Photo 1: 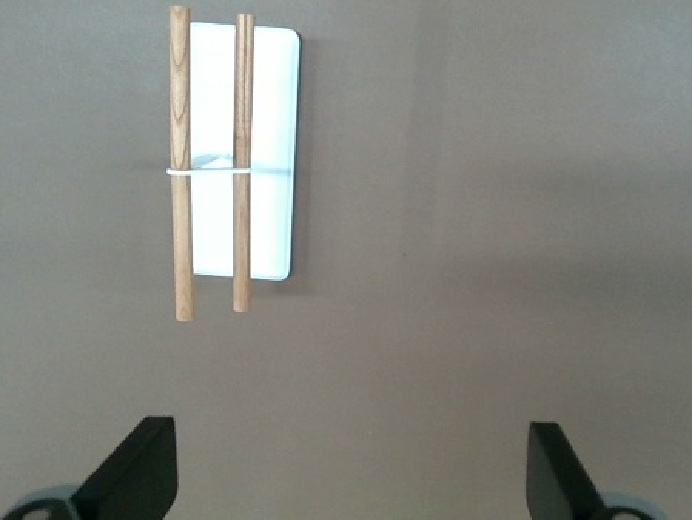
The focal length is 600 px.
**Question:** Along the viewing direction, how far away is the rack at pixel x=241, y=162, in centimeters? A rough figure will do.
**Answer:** 48 centimeters

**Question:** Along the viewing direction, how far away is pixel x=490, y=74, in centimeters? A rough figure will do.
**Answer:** 54 centimeters

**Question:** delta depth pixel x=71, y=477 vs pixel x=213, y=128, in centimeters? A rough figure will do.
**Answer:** 12 centimeters

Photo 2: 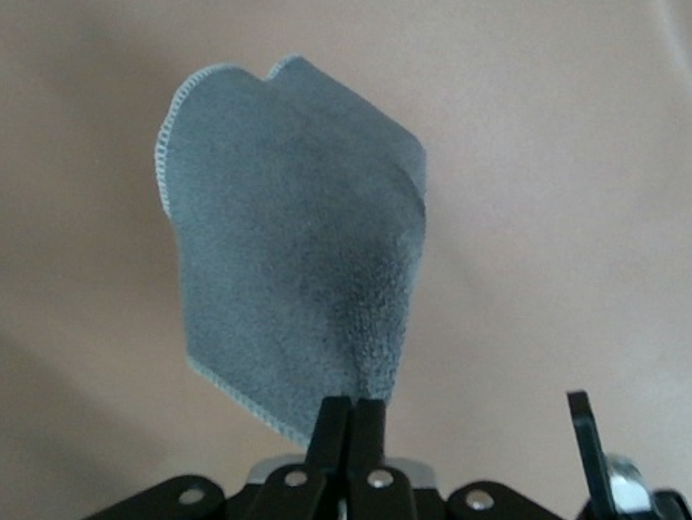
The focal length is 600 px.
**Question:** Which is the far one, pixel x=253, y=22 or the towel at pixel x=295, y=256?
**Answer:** Pixel x=253, y=22

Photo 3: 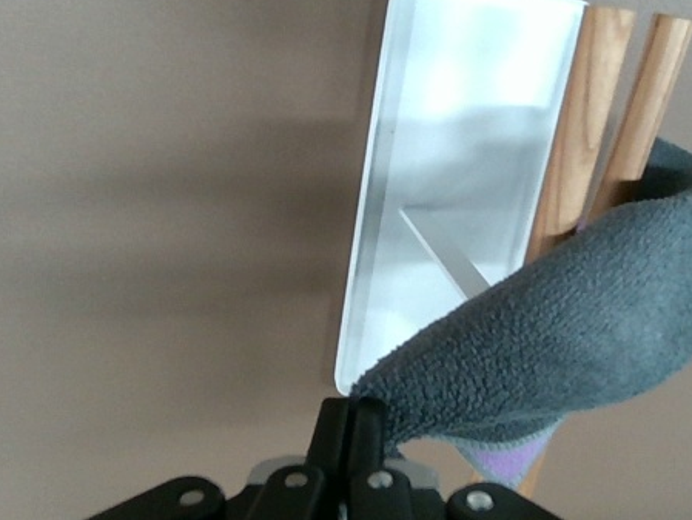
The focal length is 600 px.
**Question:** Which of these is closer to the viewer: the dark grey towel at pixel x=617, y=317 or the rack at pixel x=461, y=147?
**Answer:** The dark grey towel

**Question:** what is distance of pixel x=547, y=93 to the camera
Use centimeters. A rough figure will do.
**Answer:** 30 centimeters

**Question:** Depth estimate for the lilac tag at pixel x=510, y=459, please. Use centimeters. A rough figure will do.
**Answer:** 19 centimeters

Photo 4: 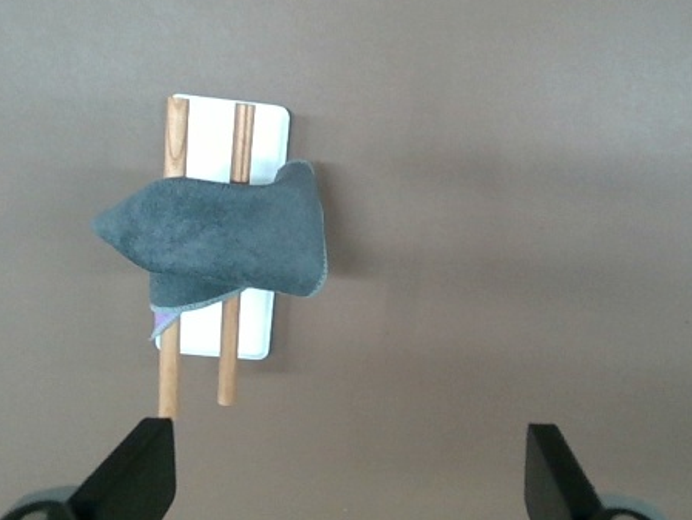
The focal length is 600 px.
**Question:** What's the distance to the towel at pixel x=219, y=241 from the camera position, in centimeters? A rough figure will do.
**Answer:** 42 centimeters

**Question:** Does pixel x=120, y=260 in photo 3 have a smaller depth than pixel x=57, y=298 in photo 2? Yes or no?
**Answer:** Yes

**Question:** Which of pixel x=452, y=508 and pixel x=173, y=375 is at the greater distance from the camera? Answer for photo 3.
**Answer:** Pixel x=173, y=375

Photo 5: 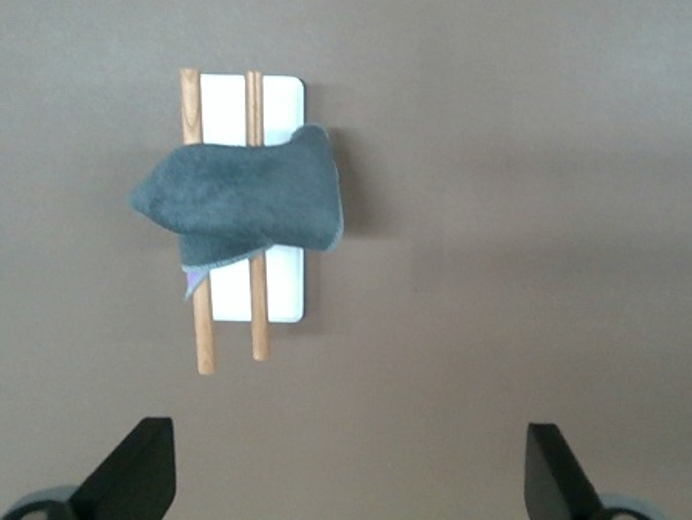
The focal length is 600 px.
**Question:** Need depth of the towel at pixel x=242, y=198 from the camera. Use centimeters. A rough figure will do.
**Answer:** 45 centimeters

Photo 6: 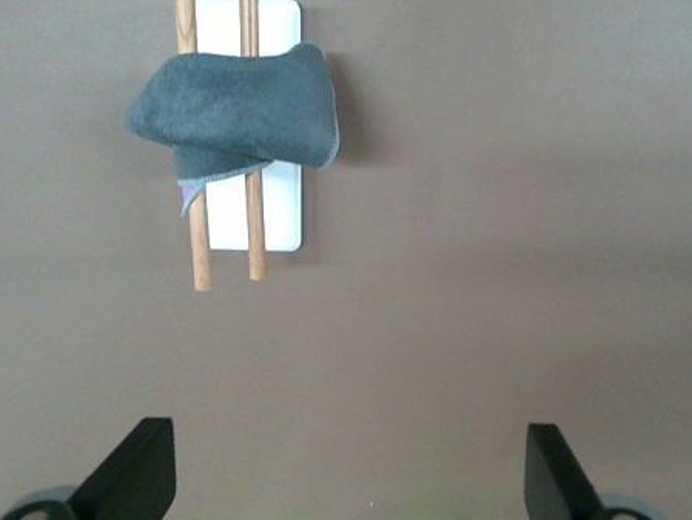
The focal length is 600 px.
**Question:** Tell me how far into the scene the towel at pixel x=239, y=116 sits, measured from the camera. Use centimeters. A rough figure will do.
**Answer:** 45 centimeters

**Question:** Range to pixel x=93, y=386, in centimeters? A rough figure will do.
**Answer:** 68 centimeters

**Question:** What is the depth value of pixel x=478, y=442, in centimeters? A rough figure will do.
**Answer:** 66 centimeters

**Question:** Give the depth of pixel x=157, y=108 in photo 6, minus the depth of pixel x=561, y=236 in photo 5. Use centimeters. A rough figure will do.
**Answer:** -13 centimeters

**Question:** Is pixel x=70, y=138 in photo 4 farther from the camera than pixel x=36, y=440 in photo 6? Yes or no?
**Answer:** No

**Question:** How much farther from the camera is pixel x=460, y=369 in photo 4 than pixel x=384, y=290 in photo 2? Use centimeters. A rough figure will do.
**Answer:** 42 centimeters

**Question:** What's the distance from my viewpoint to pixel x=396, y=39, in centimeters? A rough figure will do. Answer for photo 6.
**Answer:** 55 centimeters

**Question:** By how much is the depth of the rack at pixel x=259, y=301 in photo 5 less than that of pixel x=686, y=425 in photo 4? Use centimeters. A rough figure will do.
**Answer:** 11 centimeters

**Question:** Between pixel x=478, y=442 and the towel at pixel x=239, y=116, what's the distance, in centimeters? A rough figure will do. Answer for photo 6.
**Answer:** 44 centimeters

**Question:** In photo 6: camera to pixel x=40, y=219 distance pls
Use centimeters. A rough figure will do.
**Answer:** 63 centimeters

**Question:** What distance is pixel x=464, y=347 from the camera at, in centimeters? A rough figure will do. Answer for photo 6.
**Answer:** 63 centimeters

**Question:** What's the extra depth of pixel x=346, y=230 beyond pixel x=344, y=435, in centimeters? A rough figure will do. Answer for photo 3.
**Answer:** 19 centimeters

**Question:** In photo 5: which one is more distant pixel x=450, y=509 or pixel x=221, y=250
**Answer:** Pixel x=450, y=509

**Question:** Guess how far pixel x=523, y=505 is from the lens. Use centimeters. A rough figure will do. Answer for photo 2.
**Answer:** 11 centimeters

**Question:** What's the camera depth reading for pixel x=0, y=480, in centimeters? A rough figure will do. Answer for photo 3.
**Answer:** 36 centimeters

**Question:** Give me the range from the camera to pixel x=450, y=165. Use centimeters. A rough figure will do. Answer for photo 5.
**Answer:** 57 centimeters

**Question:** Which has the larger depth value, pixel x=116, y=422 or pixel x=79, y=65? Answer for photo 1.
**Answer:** Pixel x=116, y=422

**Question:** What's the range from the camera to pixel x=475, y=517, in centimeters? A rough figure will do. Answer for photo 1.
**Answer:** 66 centimeters

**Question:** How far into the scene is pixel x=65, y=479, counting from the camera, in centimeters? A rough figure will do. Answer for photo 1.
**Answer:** 69 centimeters

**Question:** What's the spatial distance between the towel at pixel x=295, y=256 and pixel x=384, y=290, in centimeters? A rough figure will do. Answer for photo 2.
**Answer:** 3 centimeters

